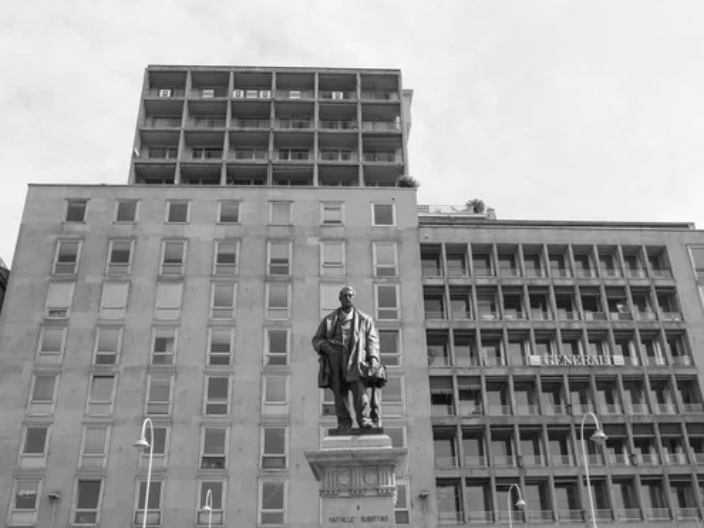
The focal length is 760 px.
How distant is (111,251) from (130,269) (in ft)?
7.63

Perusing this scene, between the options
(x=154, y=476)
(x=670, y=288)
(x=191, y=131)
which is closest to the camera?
(x=154, y=476)

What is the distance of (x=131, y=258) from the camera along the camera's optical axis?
189 feet

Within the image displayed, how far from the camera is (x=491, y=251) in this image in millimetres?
61857

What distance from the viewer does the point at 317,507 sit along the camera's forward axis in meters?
49.9

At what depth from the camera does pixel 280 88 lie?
250ft

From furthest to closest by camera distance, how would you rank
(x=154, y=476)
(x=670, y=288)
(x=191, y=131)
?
1. (x=191, y=131)
2. (x=670, y=288)
3. (x=154, y=476)

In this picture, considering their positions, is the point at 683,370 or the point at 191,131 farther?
the point at 191,131

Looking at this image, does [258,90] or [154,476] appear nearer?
[154,476]

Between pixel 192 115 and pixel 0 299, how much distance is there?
26431 millimetres

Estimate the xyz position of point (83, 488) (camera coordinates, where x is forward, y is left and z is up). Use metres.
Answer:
(49.55, 17.71, -14.80)

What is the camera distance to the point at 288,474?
5059 centimetres

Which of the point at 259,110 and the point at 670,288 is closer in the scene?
the point at 670,288

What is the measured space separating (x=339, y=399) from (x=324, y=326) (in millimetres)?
1816

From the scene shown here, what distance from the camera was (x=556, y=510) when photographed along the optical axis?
51.6m

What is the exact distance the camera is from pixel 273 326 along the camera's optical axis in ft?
183

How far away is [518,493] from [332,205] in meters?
25.9

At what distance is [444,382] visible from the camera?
56.3m

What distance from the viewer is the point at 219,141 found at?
73.2 metres

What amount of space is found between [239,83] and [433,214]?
23.2 meters

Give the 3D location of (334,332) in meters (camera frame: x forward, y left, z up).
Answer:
(18.27, 0.41, -1.65)

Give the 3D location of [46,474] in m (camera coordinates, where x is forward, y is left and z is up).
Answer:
(49.65, 20.19, -13.89)

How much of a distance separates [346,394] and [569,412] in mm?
41304
